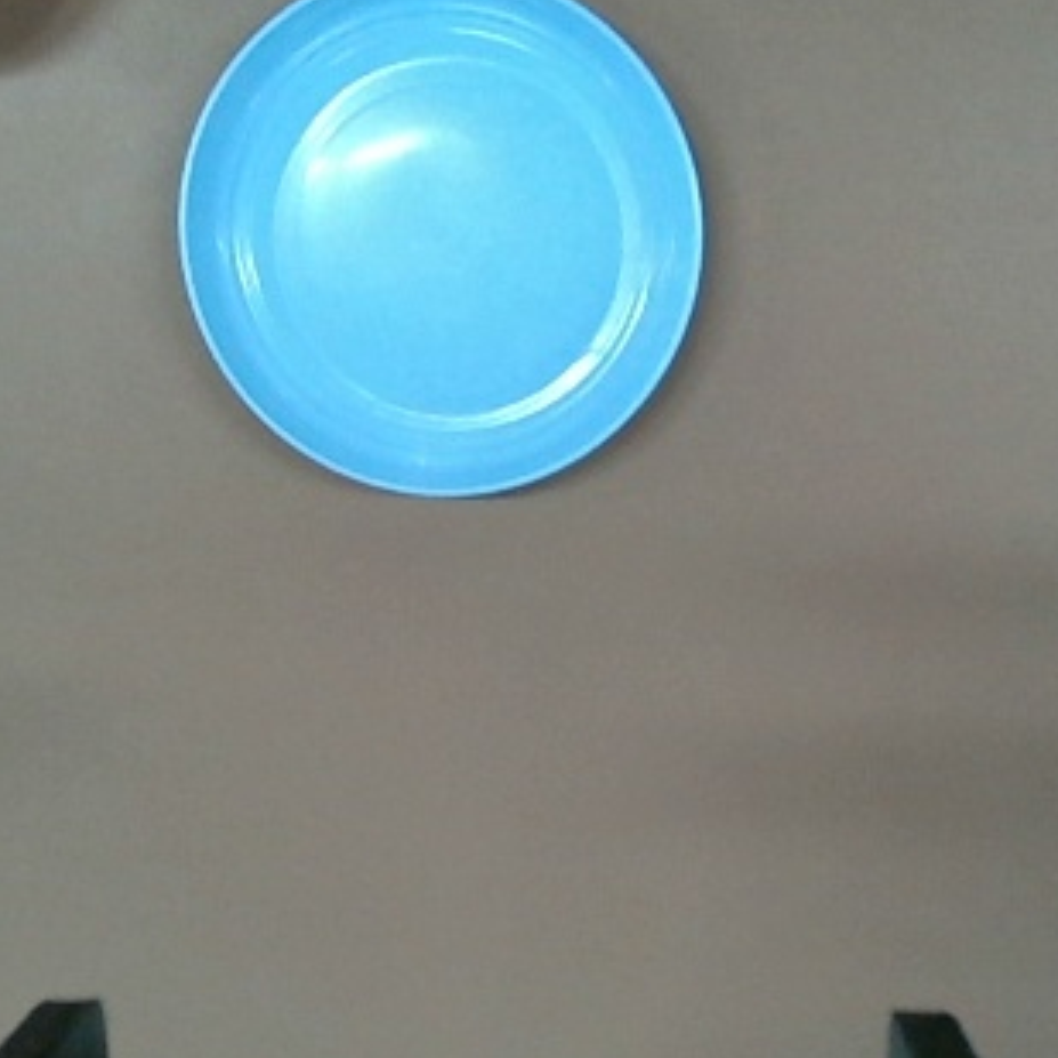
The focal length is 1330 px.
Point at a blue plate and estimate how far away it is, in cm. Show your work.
Location: (439, 203)
Edge pixels: (183, 229), (700, 229)
Size in the image = 700 - 183 = 517 px
Actual size ≈ 19.9 cm
Distance from the camera = focal length × actual size / size in the image = 1330 × 19.9 / 517 = 51.2 cm
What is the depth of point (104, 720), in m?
0.571
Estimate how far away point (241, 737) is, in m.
0.573
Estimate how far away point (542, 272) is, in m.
0.527
